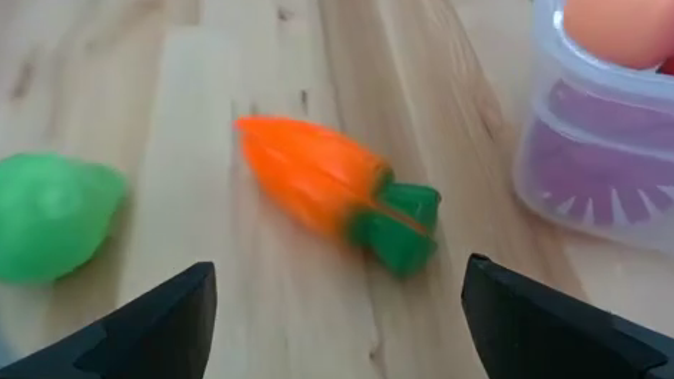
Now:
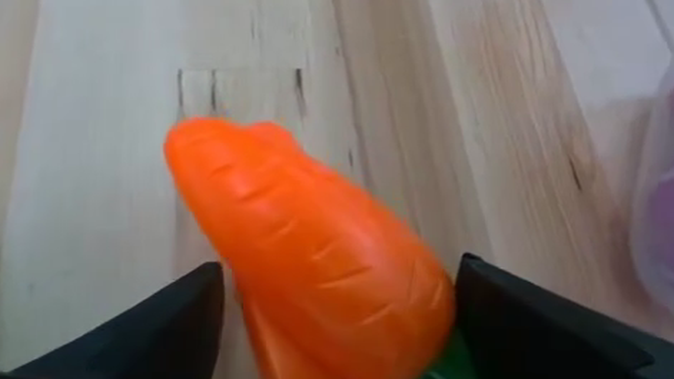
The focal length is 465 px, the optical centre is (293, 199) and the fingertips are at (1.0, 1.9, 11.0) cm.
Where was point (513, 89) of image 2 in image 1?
[444, 86]
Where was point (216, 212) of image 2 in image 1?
[255, 156]
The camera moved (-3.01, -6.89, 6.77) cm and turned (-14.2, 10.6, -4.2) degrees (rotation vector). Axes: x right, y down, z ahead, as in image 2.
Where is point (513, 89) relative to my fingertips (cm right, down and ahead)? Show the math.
Same point in image 1: (444, 86)
Lens distortion: small
With the camera's turn undone = (444, 86) rotated by (14.2, -10.6, 4.2) degrees = (375, -29)
Parallax in x = 375 − 513 = -138 px
Pixels from centre = 375 − 293 = 82 px
Depth = (focal length × move right − pixels from centre × move ahead) ÷ parallax = (465 × (-3.01) − 82 × 6.77) ÷ (-138) = (-1399.65 − 555.14) ÷ (-138) = -1954.79 ÷ (-138) = 14.2 cm
Right of the camera = (x − centre x) × depth ÷ focal length = (513 − 293) × 14.2 ÷ 465 = 6.7 cm
Down from the camera = (y − centre y) × depth ÷ focal length = (89 − 199) × 14.2 ÷ 465 = -3.4 cm
Offset = (right, down, depth) − fingertips = (6.7, -3.4, 14.2) − (1.0, 1.9, 11.0) = (5.7, -5.3, 3.2) cm
Between the fingers? no
